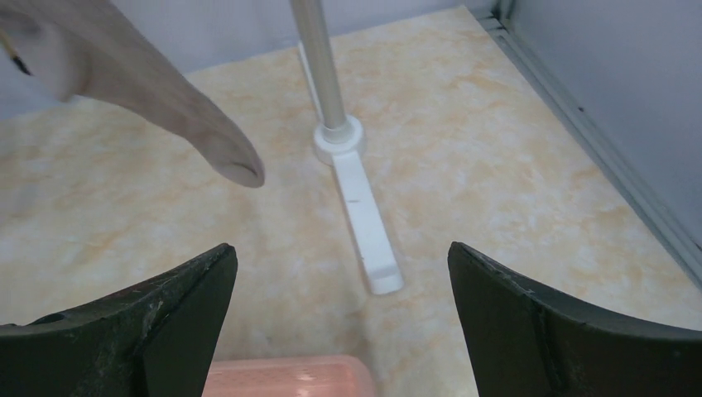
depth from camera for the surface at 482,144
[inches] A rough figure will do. 16 inches
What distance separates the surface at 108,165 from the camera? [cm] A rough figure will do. 44 centimeters
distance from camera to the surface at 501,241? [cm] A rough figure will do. 35 centimeters
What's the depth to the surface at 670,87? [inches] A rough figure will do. 14 inches
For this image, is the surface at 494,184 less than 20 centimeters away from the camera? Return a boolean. false
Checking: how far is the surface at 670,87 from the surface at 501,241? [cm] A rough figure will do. 23 centimeters
